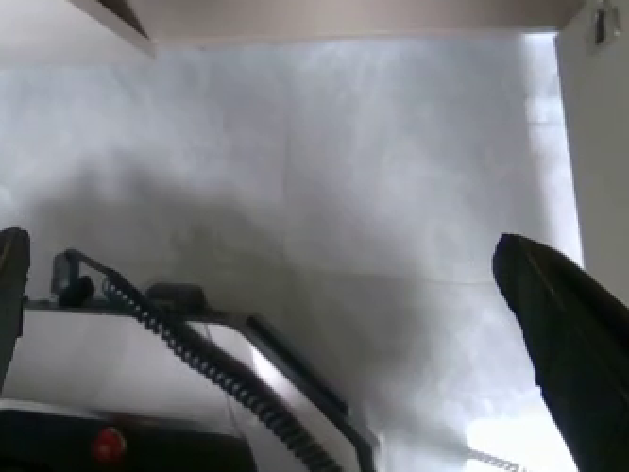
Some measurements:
Depth to the surface at (197,431), please. In millimeters, please. Number only.
=> 515
Length of the straight line joining the surface at (378,338) and the surface at (214,359), in millimeters? Number only.
=> 270
What's the distance to the surface at (246,348) from the camera position, in millimeters? Number only.
=> 502
